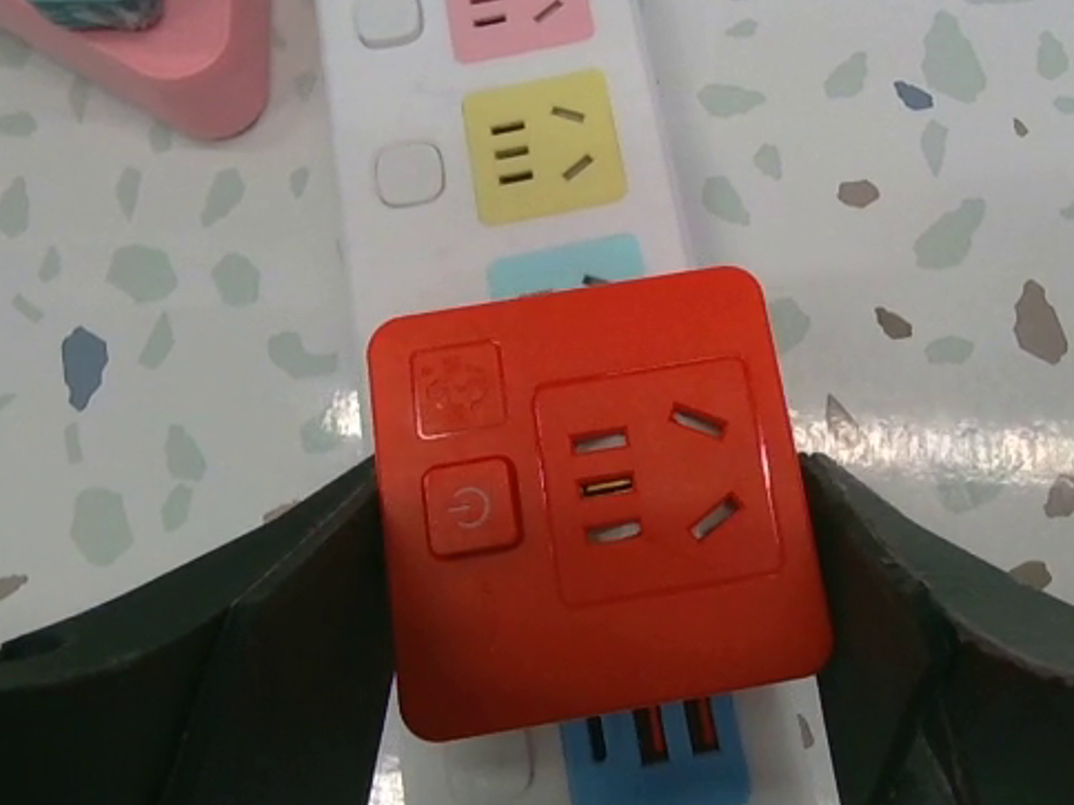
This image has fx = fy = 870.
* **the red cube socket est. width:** 6 cm.
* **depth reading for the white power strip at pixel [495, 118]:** 20 cm.
